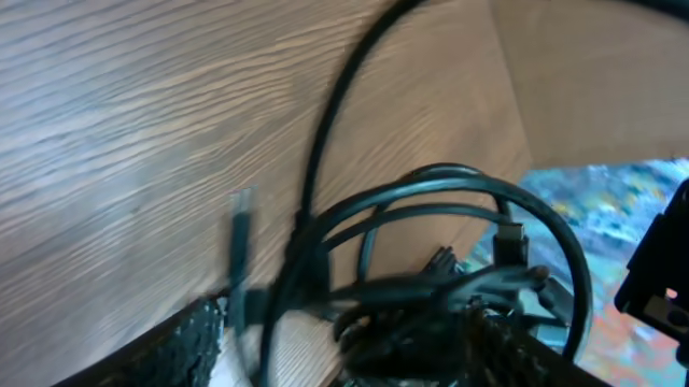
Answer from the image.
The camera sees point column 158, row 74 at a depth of 302 millimetres.
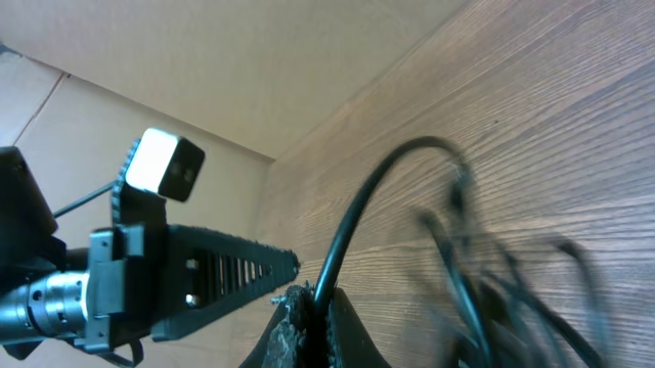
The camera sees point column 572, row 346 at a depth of 272 millimetres.
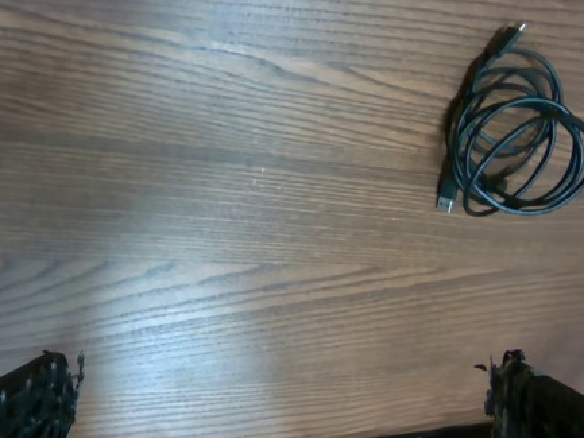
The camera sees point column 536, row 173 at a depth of 375 millimetres.
